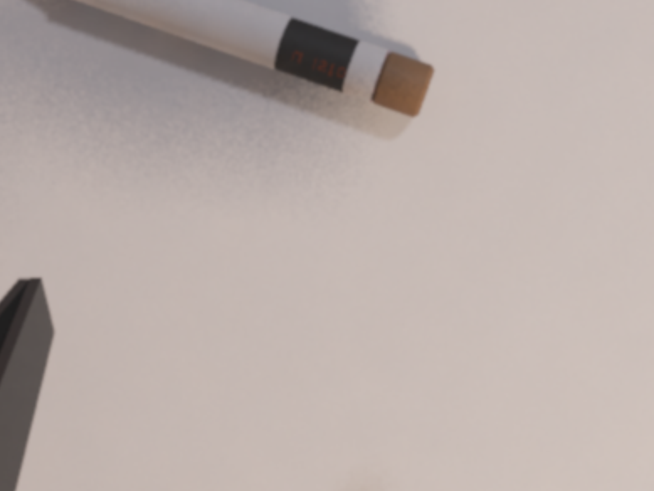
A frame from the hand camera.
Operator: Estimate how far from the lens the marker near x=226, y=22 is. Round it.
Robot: about 21 centimetres
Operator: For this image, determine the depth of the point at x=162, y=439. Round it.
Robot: about 23 centimetres
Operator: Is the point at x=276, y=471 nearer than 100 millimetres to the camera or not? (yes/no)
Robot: no
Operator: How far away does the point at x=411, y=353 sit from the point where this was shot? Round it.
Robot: about 22 centimetres
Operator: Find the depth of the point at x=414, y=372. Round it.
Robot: about 22 centimetres
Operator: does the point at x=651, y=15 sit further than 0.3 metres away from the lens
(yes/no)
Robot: no
